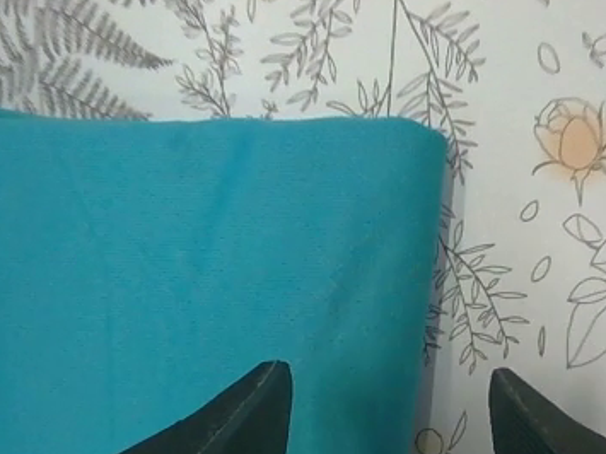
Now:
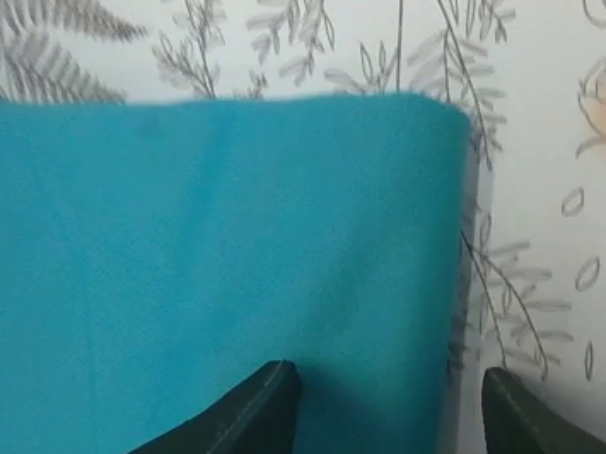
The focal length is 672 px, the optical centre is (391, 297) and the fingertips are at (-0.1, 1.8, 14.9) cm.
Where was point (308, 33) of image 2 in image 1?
[313, 69]
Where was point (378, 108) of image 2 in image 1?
[372, 129]
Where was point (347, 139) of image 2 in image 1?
[345, 154]
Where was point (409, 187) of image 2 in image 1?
[399, 195]
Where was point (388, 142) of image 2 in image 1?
[380, 157]
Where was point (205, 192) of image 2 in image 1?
[220, 197]
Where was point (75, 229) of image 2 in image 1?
[104, 227]
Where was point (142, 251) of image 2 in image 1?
[162, 248]
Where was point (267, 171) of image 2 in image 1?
[279, 179]
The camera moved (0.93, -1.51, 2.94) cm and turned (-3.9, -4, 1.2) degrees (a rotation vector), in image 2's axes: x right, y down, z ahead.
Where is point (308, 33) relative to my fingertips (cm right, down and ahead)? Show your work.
In image 1: (313, 69)
Lens distortion: small
Without the rotation = (313, 69) rotated by (3.9, 4, -1.2) degrees = (354, 19)
Disparity in x = 354 - 308 = 46 px
Pixels from centre = 354 - 391 = -37 px
Depth = (focal length * move right - pixels from centre * move ahead) / disparity = (672 * 0.93 - (-37) * 2.94) / 46 = (624.96 - (-108.78)) / 46 = 733.74 / 46 = 16.0 cm
Right of the camera = (x - centre x) * depth / focal length = (308 - 391) * 16.0 / 672 = -2.0 cm
Down from the camera = (y - centre y) * depth / focal length = (33 - 297) * 16.0 / 672 = -6.3 cm
From the fingertips = (right, down, depth) - fingertips = (-2.0, -6.3, 16.0) - (-0.1, 1.8, 14.9) = (-1.9, -8.1, 1.1) cm
Between the fingers? no
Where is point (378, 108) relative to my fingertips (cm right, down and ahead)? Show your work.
In image 1: (372, 129)
Lens distortion: small
Without the rotation = (372, 129) rotated by (3.9, 4, -1.2) degrees = (415, 79)
Disparity in x = 415 - 378 = 37 px
Pixels from centre = 415 - 391 = 24 px
Depth = (focal length * move right - pixels from centre * move ahead) / disparity = (672 * 0.93 - 24 * 2.94) / 37 = (624.96 - 70.56) / 37 = 554.4 / 37 = 15.0 cm
Right of the camera = (x - centre x) * depth / focal length = (378 - 391) * 15.0 / 672 = -0.3 cm
Down from the camera = (y - centre y) * depth / focal length = (108 - 297) * 15.0 / 672 = -4.2 cm
From the fingertips = (right, down, depth) - fingertips = (-0.3, -4.2, 15.0) - (-0.1, 1.8, 14.9) = (-0.2, -6.0, 0.1) cm
Between the fingers? no
